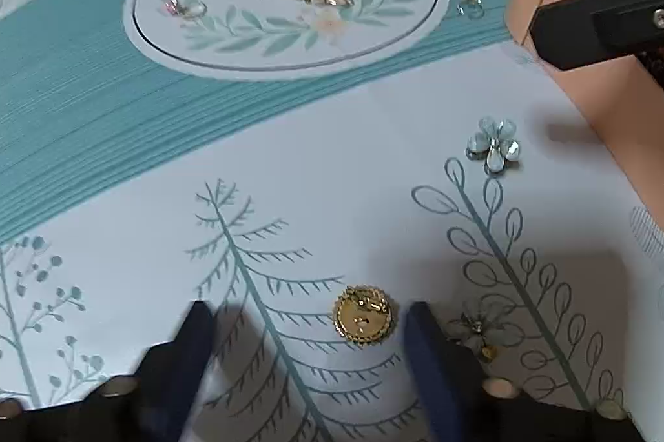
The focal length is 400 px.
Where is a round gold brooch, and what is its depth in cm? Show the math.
Position in the image: (362, 315)
Endpoints: (332, 315), (394, 315)
Span in pixels = 394 − 332 = 62 px
Actual span ≈ 2.1 cm
Depth = focal length × actual span / span in pixels = 400 × 2.1 / 62 = 13.5 cm
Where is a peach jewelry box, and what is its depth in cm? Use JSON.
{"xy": [616, 94], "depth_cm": 13.3}
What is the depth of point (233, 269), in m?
0.136
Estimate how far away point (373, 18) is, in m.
0.190
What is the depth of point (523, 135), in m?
0.155
